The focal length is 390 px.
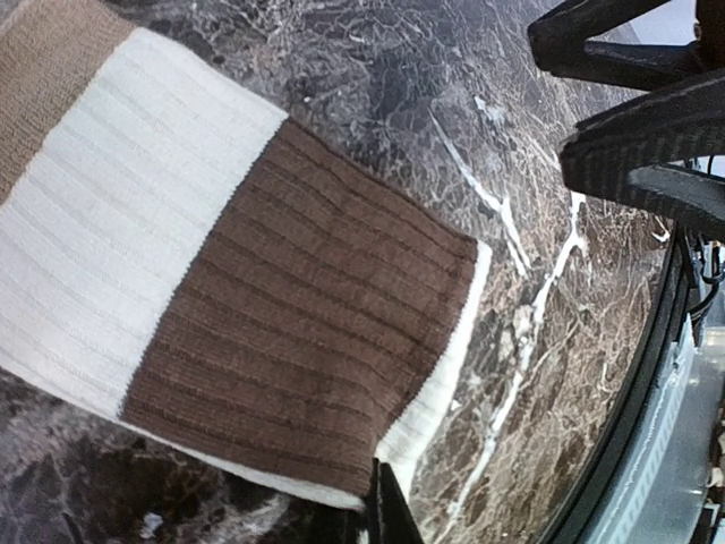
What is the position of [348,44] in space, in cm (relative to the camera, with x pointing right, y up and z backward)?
(-0.2, 7.5, -11.3)

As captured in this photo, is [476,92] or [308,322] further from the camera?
[476,92]

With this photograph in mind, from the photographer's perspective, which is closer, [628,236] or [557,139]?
[557,139]

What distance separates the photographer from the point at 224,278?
0.269 ft

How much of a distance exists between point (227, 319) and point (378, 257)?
1.66 inches

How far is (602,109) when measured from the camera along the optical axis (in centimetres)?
21.4

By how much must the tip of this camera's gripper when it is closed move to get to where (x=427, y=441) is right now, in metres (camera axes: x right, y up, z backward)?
(0.020, 0.002, -0.016)

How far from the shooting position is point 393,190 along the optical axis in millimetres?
111

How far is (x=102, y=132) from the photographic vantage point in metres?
0.072

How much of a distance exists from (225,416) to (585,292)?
168 millimetres

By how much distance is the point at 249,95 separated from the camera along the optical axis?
0.309ft

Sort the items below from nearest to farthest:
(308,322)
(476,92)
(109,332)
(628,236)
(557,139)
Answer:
1. (109,332)
2. (308,322)
3. (476,92)
4. (557,139)
5. (628,236)

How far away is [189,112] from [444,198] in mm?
82

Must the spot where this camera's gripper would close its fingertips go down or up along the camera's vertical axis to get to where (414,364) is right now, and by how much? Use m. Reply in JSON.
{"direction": "up", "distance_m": 0.027}

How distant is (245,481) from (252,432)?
1.9 centimetres

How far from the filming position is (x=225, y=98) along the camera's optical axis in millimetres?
89

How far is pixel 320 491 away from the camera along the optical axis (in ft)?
0.256

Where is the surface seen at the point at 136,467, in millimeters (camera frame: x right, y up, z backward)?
(-50, -44, -72)

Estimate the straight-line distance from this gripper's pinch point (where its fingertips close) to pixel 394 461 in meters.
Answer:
0.013

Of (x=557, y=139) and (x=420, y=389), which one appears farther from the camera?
(x=557, y=139)

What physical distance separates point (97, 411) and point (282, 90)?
0.095 m

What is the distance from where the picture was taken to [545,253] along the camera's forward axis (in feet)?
0.497

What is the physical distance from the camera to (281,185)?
0.303ft

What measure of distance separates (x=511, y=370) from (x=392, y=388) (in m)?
0.060

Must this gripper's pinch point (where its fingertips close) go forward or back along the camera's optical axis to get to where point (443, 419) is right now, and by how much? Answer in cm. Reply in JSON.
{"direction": "forward", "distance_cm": 2.5}

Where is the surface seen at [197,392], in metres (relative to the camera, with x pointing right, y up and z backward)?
(-0.032, -0.025, -0.074)

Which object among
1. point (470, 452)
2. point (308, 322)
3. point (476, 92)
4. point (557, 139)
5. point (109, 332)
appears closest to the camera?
point (109, 332)
